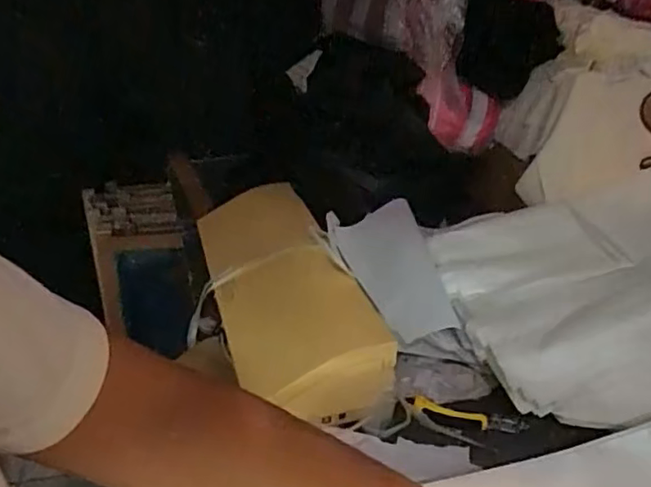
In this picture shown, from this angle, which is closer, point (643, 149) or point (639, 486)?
point (639, 486)

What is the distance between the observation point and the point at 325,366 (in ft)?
2.57

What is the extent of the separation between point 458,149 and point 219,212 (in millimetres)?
473

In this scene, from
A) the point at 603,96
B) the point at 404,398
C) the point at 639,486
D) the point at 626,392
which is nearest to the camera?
the point at 639,486

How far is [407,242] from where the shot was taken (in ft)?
3.12

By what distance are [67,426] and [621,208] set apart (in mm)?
847

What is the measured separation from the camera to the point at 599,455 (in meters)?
0.58

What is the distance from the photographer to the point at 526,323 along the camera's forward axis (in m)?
0.80

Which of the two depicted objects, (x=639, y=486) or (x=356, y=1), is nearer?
(x=639, y=486)

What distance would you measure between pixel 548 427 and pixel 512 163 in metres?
0.47

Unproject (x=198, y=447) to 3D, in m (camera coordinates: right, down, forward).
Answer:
(-0.076, 0.122, 0.363)

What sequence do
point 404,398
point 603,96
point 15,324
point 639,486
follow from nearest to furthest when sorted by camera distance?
point 15,324 → point 639,486 → point 404,398 → point 603,96

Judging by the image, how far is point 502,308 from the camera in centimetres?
83.4

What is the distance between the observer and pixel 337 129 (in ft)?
3.95

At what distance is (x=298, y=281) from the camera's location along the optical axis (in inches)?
37.18

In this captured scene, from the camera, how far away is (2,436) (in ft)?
1.00

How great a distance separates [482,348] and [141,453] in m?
0.57

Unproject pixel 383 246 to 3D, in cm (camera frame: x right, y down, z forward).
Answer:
(9.1, 0.4, 94.8)

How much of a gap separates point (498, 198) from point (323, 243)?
33.0 cm

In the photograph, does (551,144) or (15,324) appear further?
(551,144)

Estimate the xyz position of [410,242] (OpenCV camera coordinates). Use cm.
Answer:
(13.2, -0.2, 95.3)

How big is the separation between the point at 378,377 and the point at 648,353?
327 millimetres

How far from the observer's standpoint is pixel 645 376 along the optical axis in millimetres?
720
